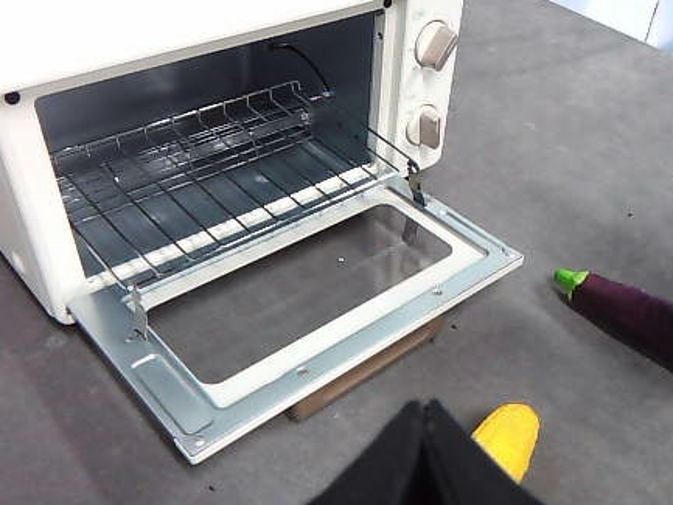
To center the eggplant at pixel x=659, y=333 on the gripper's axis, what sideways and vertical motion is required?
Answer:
right: 17.8 cm and down: 15.2 cm
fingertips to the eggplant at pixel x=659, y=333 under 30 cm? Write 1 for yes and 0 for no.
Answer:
0
